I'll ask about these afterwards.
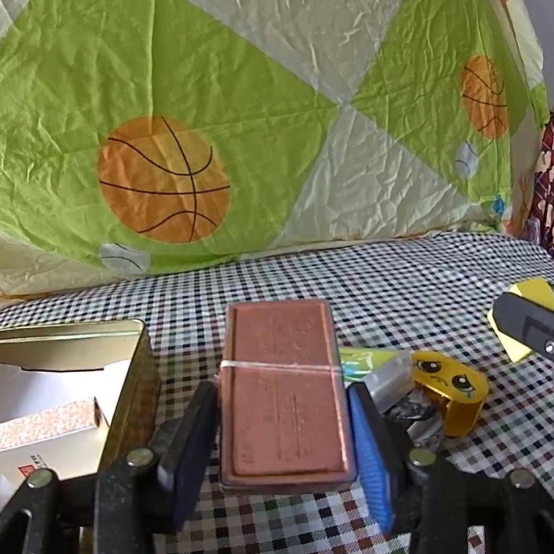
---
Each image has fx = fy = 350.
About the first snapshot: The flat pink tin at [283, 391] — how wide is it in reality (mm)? 42 millimeters.
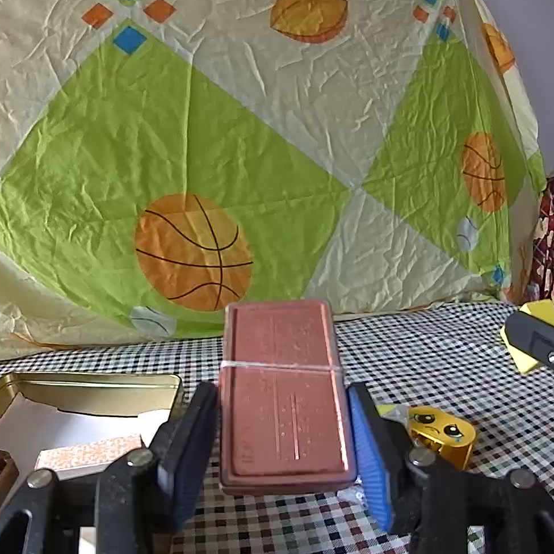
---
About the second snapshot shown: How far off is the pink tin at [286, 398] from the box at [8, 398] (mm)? 318 millimeters.
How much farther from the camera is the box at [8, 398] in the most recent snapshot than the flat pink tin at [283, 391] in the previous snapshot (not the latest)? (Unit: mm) 146 millimeters.
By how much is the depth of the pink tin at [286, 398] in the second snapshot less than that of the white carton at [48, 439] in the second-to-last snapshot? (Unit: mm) 30 millimeters.
